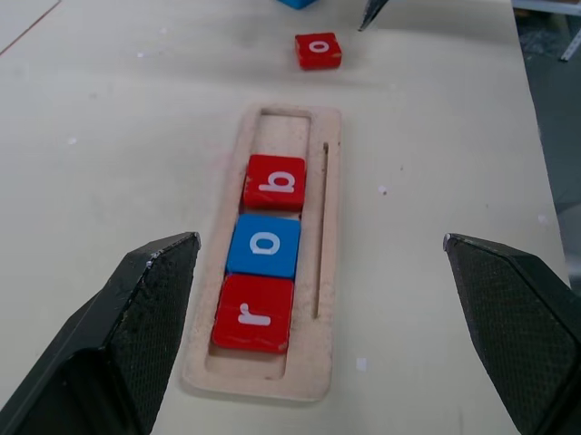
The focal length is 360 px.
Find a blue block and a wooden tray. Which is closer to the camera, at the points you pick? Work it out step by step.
Blue block: at (265, 240), depth: about 16.8 cm
Wooden tray: at (277, 129), depth: about 21.5 cm
Compare the depths: 16.8 < 21.5
Answer: blue block
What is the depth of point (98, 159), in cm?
19.7
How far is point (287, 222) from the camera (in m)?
0.174
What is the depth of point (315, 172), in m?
0.197
